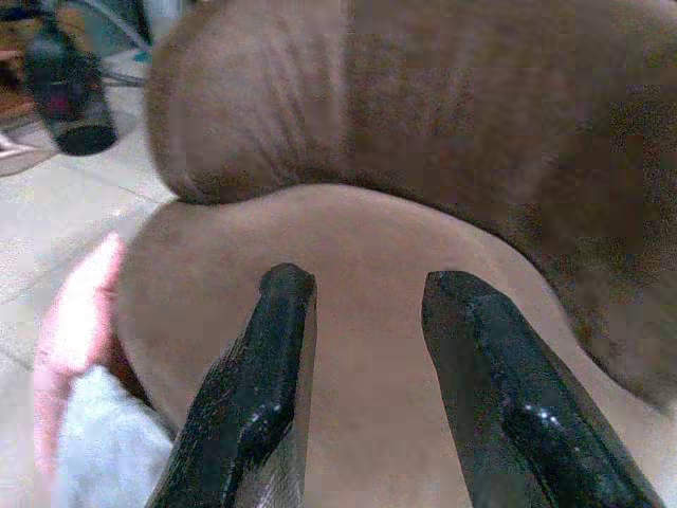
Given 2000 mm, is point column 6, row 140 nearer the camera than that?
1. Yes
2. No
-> 1.
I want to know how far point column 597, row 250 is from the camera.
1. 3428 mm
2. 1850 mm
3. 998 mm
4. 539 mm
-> 4.
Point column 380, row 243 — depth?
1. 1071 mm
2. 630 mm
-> 2.
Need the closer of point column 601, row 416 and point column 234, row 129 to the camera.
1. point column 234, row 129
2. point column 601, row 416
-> 2.
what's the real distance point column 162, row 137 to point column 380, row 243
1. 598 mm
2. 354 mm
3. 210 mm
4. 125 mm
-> 2.
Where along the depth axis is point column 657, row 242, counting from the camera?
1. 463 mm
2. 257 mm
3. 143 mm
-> 1.
